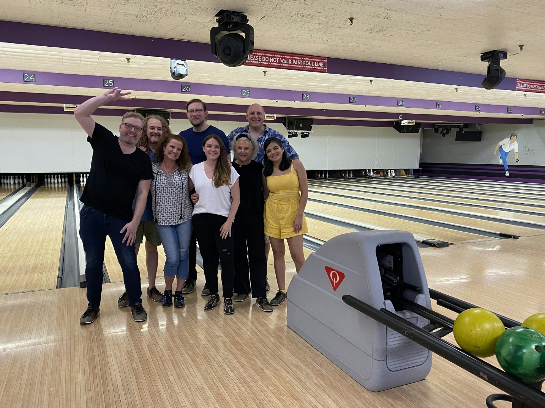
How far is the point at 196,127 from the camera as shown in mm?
2850

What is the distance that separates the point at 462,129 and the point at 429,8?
13.9 metres

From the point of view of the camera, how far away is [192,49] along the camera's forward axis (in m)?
4.67

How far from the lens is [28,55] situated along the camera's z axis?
5688mm

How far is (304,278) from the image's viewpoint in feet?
7.42

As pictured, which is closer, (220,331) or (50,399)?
(50,399)

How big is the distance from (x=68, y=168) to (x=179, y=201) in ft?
34.3

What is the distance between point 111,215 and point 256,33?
2838 millimetres

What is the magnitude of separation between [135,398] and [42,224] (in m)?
5.27

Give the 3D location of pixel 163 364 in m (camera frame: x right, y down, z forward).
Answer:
(-0.51, 0.76, 1.98)

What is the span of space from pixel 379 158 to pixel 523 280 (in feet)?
44.7

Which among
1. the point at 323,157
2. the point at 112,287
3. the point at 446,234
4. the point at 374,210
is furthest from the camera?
the point at 323,157

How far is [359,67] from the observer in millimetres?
5723

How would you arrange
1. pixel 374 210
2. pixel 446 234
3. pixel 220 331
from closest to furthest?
pixel 220 331
pixel 446 234
pixel 374 210

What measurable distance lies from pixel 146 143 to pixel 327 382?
5.85ft

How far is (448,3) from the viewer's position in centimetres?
350

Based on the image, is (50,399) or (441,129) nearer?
(50,399)

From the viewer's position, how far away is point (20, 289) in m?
3.15

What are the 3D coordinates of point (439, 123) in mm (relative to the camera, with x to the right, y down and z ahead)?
(6397, -3082, 16062)

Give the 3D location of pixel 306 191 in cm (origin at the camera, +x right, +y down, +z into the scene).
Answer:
(22, -8, 274)

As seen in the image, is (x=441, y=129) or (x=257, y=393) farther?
(x=441, y=129)

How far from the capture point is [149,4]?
348 centimetres

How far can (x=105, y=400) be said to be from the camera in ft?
5.55
